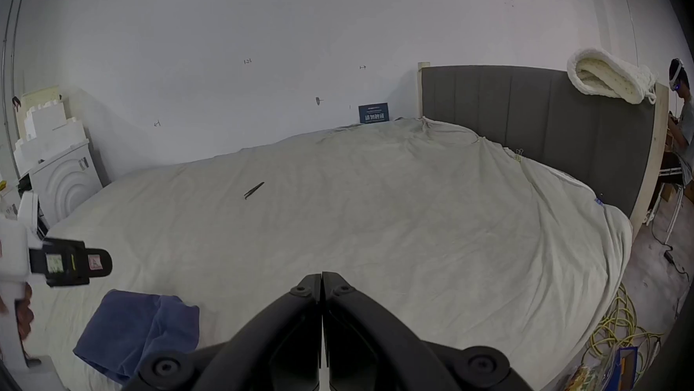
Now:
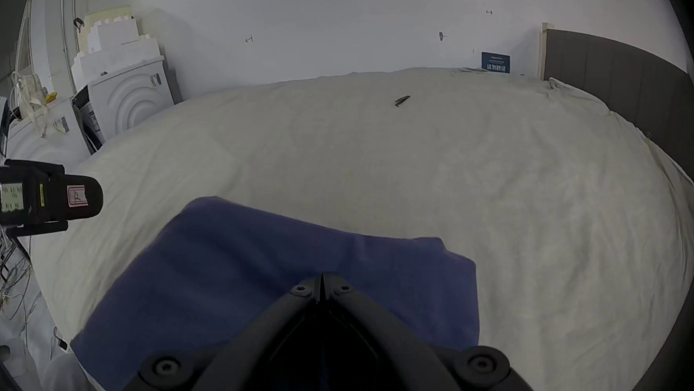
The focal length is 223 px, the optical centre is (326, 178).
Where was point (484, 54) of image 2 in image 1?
[361, 108]
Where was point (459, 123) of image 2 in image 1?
[280, 211]
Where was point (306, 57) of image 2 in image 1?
[205, 137]
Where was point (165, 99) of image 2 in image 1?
[93, 181]
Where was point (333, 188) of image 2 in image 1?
[180, 279]
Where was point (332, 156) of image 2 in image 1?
[186, 255]
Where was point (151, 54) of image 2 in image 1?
[77, 138]
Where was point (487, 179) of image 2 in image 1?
[267, 265]
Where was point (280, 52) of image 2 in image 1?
[183, 135]
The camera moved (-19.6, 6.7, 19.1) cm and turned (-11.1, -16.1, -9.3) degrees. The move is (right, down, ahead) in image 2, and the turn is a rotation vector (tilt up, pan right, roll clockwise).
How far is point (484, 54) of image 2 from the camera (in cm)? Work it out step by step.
Match in image 1: (361, 108)
Lens distortion: too large to triangulate
Depth by eye ≈ 81.3 cm
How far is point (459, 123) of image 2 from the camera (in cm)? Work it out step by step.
Match in image 1: (280, 211)
Lens distortion: too large to triangulate
Depth by eye ≈ 33.8 cm
